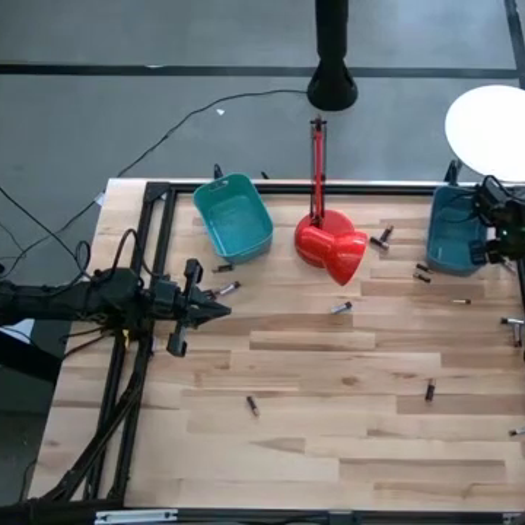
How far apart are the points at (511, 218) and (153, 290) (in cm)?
67.9
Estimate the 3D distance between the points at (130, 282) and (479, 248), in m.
0.719
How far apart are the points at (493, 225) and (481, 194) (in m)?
0.099
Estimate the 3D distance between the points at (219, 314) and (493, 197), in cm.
58.8
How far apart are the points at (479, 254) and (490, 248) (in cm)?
3.0
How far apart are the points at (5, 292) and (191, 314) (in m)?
0.363
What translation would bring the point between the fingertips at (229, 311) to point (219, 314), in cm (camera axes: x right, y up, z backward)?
-1.7, -0.5, 0.8
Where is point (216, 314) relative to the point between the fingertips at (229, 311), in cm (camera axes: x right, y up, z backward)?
-2.2, -0.4, 1.1
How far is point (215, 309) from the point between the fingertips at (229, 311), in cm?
2.7
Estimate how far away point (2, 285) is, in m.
0.877
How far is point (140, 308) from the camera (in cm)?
85.4
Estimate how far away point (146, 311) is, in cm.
84.6
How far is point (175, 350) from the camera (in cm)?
81.8
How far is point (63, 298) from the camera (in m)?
0.867
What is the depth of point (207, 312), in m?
0.862
